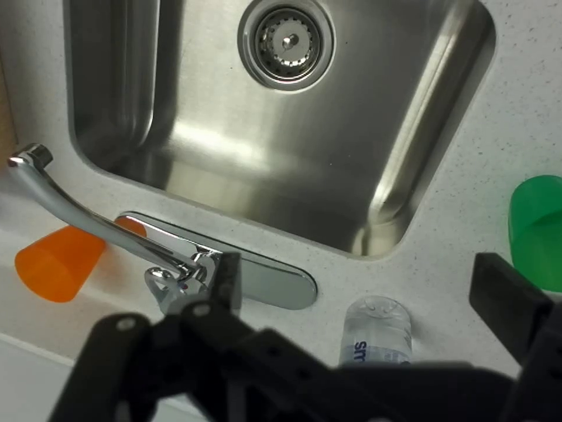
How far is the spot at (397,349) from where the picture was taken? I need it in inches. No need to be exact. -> 16 in
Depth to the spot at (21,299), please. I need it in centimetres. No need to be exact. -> 58 cm
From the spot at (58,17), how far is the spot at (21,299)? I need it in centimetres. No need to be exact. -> 38 cm
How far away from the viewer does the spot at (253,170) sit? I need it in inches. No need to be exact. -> 24 in
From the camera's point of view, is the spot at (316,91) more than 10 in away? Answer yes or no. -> Yes
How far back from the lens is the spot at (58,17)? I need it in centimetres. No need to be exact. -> 41 cm
